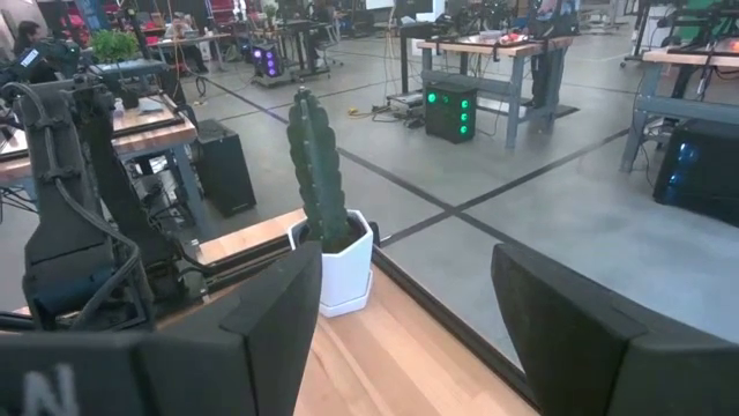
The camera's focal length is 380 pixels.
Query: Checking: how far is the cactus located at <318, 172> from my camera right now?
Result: Somewhere near 21.0 inches.
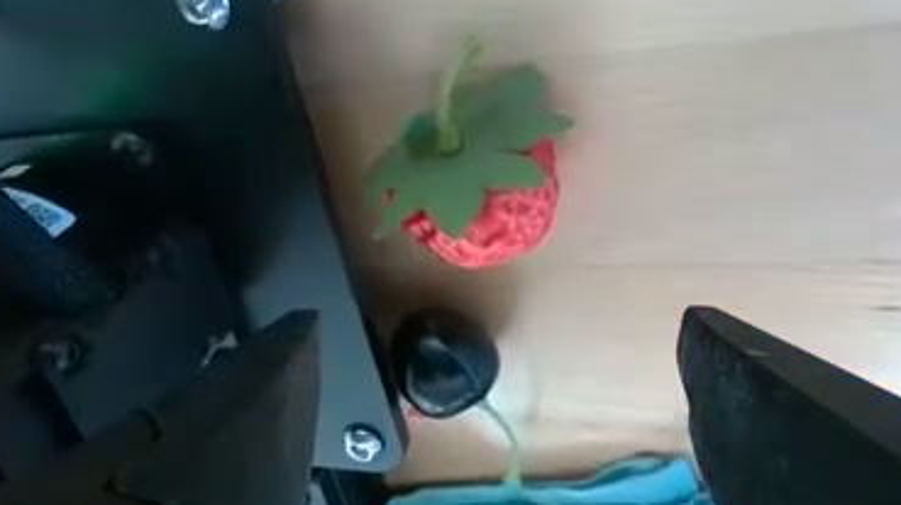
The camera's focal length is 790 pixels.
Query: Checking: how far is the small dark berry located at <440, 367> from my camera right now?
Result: Somewhere near 7.1 inches.
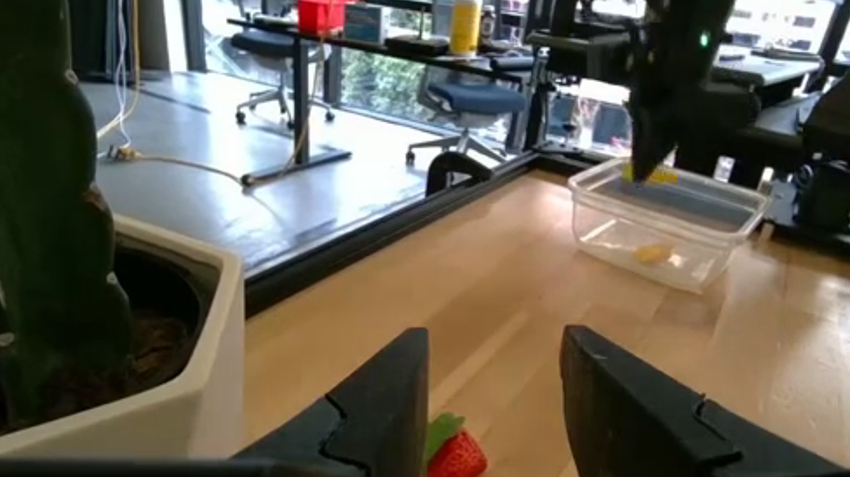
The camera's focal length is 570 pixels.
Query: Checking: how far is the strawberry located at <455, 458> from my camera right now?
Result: Somewhere near 11.5 inches.
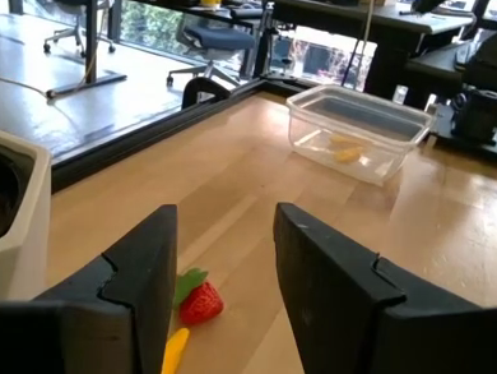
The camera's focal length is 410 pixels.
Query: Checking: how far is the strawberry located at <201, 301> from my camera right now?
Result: Somewhere near 11.5 inches.
